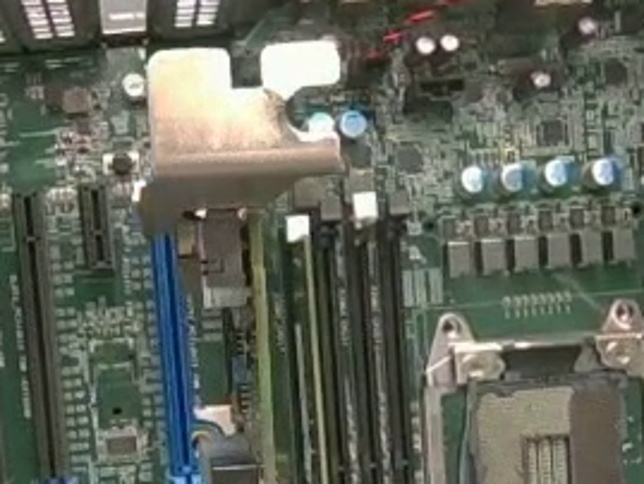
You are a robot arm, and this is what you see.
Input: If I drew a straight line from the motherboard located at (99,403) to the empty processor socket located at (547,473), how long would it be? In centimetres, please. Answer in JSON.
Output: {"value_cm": 14.5}
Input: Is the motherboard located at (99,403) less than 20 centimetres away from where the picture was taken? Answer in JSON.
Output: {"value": false}
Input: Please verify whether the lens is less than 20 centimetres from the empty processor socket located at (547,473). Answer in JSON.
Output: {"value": false}
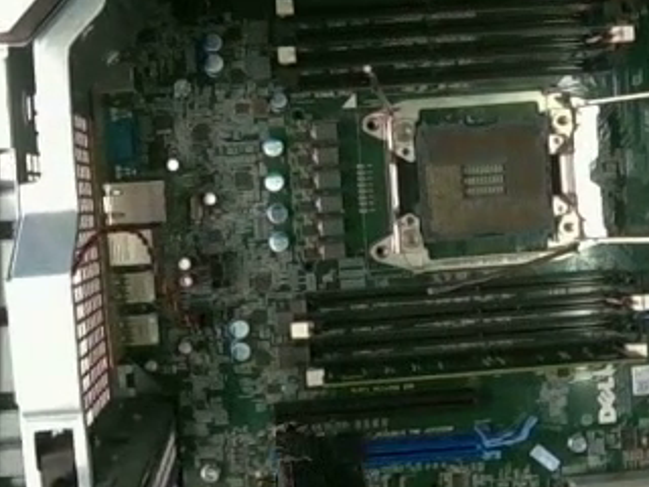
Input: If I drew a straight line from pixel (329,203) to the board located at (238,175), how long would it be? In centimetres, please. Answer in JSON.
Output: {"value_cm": 4.2}
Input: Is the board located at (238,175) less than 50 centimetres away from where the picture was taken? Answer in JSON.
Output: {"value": true}
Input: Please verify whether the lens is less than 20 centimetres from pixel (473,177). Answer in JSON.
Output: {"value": false}
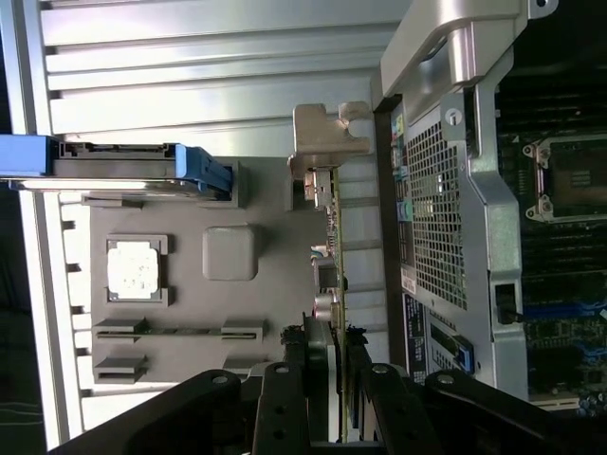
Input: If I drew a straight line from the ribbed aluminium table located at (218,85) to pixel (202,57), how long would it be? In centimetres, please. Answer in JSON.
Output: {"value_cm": 3.0}
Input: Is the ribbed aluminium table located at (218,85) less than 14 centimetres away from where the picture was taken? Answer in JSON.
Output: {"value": false}
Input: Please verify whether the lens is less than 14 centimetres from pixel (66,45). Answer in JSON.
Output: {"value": false}
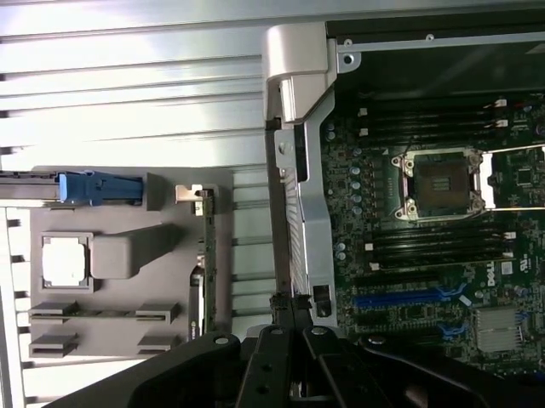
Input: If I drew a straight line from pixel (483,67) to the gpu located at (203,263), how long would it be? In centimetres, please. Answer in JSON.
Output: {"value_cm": 28.3}
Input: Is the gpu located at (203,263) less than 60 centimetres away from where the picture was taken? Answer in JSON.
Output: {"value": true}
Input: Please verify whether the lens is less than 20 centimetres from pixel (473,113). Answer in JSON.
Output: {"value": false}
